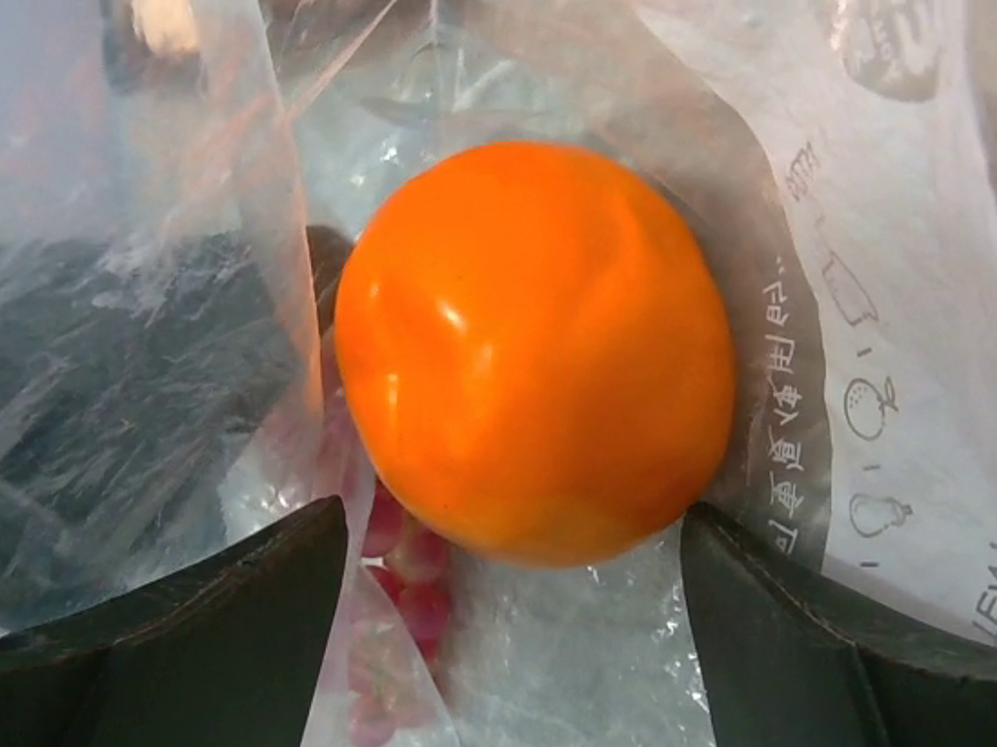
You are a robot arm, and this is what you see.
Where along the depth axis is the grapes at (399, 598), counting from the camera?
Around 22.1 cm
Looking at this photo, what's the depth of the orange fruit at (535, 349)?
Around 11.4 cm
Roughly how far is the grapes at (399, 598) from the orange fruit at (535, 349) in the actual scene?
Around 13.2 cm
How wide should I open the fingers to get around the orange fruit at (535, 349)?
Around 7.2 cm
